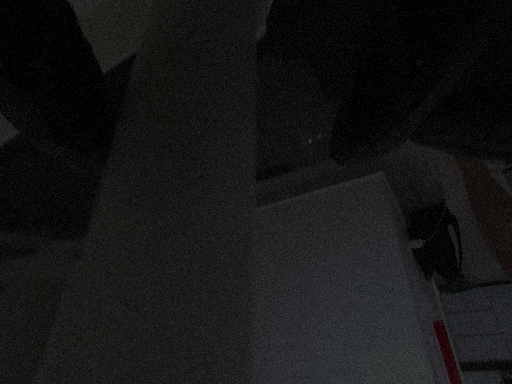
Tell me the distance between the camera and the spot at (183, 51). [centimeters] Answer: The spot at (183, 51) sits about 7.1cm away.
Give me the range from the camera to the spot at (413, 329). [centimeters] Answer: Approximately 98.4cm.
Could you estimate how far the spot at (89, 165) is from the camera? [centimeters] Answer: Estimated at 8.1cm.
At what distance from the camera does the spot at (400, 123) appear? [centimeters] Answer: The depth is 6.8cm.
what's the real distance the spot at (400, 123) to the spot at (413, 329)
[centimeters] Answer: It's about 110.3cm.
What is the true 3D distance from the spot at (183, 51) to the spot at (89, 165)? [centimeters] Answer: approx 3.7cm
